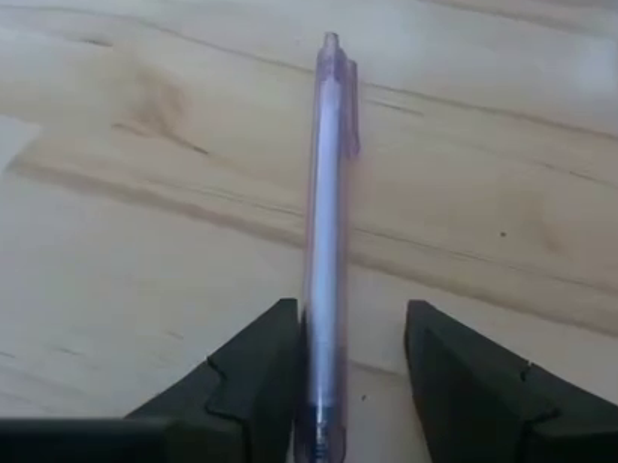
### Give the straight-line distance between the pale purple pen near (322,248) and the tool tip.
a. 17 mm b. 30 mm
a

